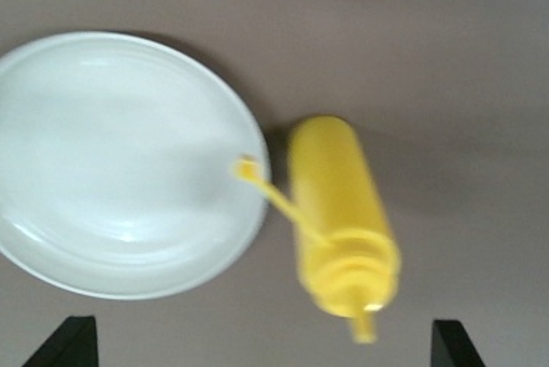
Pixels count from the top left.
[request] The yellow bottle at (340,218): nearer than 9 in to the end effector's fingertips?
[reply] yes
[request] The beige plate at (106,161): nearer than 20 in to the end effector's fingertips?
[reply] yes
